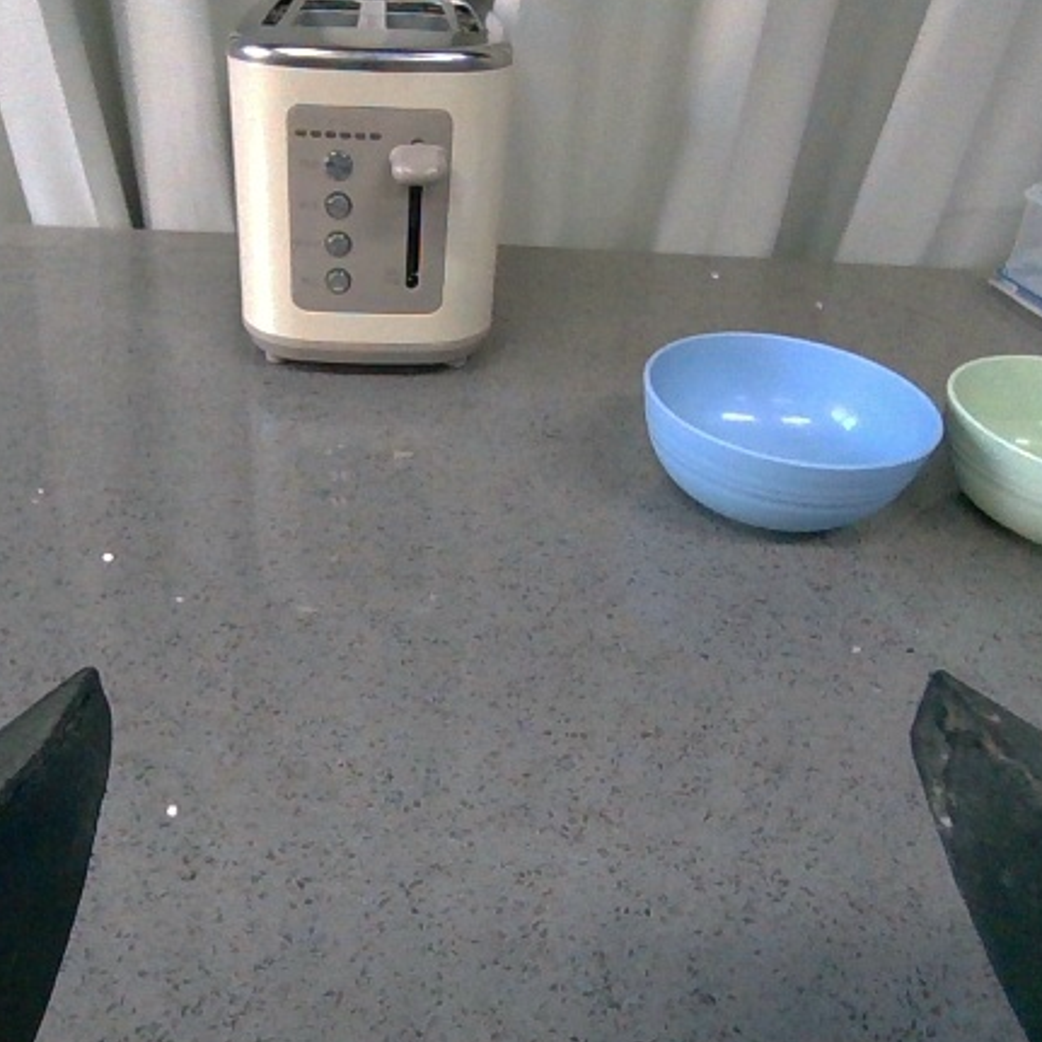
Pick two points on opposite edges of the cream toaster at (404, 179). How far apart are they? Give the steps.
Physical span ≈ 14.3 cm
Endpoints: (235, 176), (500, 182)
Span in the image = √((500 − 235)² + (182 − 176)²) = 265 px
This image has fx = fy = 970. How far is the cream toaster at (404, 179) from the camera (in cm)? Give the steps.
Depth = focal length × physical span ÷ span in the image = 970 × 14.3 ÷ 265 = 52.3 cm
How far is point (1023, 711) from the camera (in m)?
0.359
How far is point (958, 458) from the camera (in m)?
0.458
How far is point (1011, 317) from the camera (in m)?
0.702
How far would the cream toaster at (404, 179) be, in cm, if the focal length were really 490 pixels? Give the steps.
Depth = focal length × physical span ÷ span in the image = 490 × 14.3 ÷ 265 = 26.4 cm
